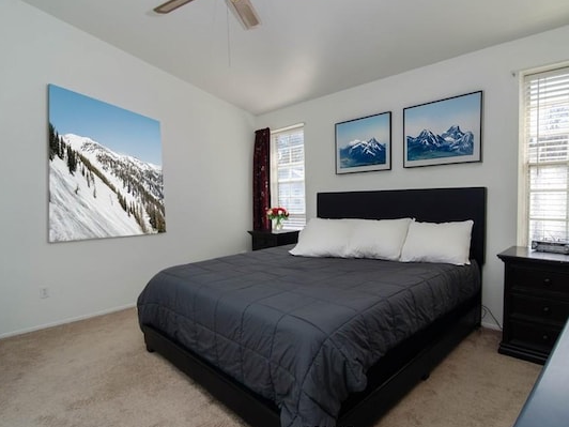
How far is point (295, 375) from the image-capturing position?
1.36 metres

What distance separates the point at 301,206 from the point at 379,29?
248cm

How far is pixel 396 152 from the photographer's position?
3.50m

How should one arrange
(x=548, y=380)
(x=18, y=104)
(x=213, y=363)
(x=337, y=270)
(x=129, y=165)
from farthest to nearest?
(x=129, y=165)
(x=18, y=104)
(x=337, y=270)
(x=213, y=363)
(x=548, y=380)

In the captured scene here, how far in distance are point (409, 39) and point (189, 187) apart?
3.03 m

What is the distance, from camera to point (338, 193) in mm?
3959

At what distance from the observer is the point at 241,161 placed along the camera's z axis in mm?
4940

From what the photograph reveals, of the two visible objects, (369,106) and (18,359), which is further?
(369,106)

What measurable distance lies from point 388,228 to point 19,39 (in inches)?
147

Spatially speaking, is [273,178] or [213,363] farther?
[273,178]

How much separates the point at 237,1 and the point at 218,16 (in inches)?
38.2

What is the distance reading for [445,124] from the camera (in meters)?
3.10

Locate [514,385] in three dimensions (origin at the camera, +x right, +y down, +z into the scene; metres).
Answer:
(1.47, 1.09, 1.96)

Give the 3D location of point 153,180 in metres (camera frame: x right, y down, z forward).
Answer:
(-1.57, -0.40, 3.87)

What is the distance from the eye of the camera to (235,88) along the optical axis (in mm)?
4211

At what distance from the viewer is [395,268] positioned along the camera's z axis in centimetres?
247

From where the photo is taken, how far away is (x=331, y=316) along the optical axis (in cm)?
150

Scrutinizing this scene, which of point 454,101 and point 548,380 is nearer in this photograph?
point 548,380

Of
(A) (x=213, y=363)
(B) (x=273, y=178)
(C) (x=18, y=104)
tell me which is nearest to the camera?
(A) (x=213, y=363)

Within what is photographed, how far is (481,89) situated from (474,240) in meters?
1.40

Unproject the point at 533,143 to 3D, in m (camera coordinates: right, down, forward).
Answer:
(2.21, -0.62, 2.74)

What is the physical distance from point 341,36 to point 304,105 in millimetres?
1535

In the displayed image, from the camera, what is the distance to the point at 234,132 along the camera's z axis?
4.83 metres
